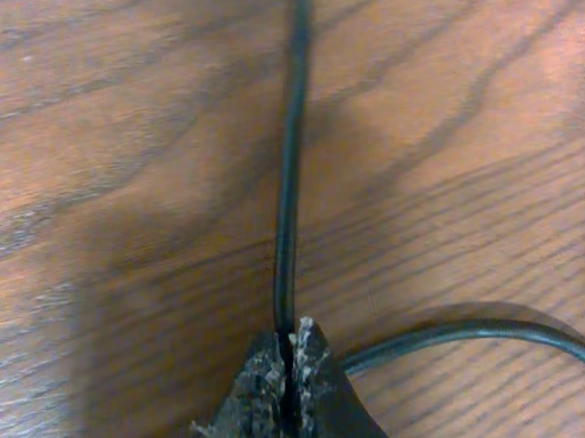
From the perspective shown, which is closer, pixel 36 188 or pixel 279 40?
pixel 36 188

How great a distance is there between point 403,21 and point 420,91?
23 millimetres

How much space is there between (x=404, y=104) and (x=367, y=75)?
14mm

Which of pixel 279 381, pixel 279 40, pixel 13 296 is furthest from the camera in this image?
pixel 279 40

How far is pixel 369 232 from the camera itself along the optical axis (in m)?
0.119

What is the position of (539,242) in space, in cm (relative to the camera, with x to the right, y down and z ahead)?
(7.3, 0.7, 12.9)

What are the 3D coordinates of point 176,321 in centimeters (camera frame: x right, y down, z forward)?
(-2.9, 2.5, 10.5)

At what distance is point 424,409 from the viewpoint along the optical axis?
11.3 centimetres

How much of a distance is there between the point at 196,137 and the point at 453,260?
7.9 centimetres

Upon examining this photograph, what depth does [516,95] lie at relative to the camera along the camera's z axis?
137 mm

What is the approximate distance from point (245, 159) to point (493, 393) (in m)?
0.092

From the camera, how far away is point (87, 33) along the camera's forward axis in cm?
11.5

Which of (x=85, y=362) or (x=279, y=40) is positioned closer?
(x=85, y=362)

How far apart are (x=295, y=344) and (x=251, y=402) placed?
0.022 metres

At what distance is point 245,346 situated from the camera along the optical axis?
107 mm

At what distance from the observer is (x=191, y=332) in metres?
0.106

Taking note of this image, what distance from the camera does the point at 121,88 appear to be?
0.114 meters

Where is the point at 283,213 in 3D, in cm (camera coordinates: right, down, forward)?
(-0.3, -0.1, 11.5)

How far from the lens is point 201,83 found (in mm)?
118

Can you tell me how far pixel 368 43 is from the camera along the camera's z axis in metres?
0.131

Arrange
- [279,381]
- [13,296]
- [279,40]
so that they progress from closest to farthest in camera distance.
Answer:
[279,381]
[13,296]
[279,40]

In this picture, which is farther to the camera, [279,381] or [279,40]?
[279,40]

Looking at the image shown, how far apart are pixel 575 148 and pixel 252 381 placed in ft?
0.414
